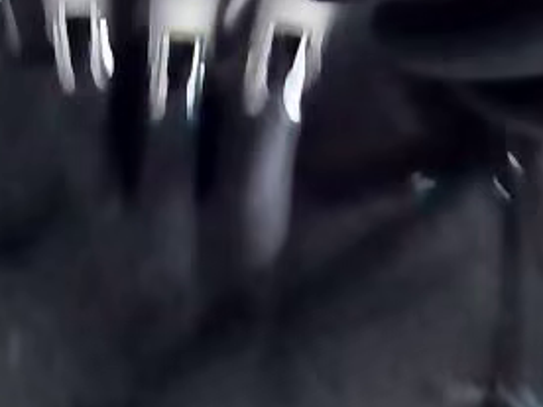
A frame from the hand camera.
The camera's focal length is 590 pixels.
1. Tell me which of point x=81, y=30 and point x=101, y=77 is more distant from the lens.
a. point x=101, y=77
b. point x=81, y=30
a
2. depth of point x=303, y=32
a. 25 centimetres
b. 15 centimetres
b
3. the camera and point x=107, y=14 less than 8.3 centimetres apart?
a. No
b. Yes
a
4. which of point x=536, y=69 and point x=201, y=2 does the camera see from farther away
a. point x=201, y=2
b. point x=536, y=69
a
5. So is point x=81, y=22 further from the camera than 6.9 centimetres, would you say?
a. No
b. Yes
b
6. I need the actual distance from point x=81, y=30 to point x=101, y=77, not the on-screen one.
3 centimetres
